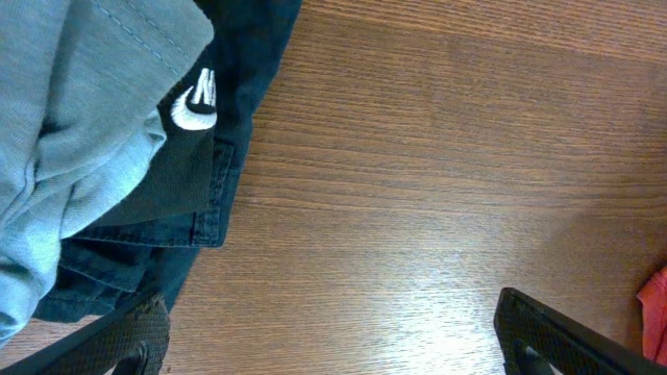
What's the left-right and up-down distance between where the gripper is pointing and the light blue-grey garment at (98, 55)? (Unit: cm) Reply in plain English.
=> For a straight-on approach to the light blue-grey garment, shift the end effector 6.1 cm to the left and 6.5 cm up.
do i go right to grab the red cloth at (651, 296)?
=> Yes
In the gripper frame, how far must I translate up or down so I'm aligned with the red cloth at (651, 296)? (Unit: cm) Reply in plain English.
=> The up/down move of the end effector in its own frame that lines it up with the red cloth at (651, 296) is 11.7 cm down.
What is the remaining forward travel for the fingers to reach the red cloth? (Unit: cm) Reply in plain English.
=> Counting only the direction the gripper points, the red cloth is ahead of the jaw tips by 12.5 cm.
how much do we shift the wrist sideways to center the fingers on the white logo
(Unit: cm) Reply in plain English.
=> For the fingers to line up with the white logo, the hand should shift 5.4 cm to the left.
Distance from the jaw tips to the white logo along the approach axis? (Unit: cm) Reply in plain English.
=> The along-axis distance from the fingertips to the white logo works out to 5.8 cm.
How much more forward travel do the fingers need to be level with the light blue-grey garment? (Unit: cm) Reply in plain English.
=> In the gripper's forward direction, the gap from the tips to the light blue-grey garment measures 2.4 cm.
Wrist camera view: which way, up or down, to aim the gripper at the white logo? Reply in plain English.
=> Pointing the TCP at the white logo means moving it in the image up.
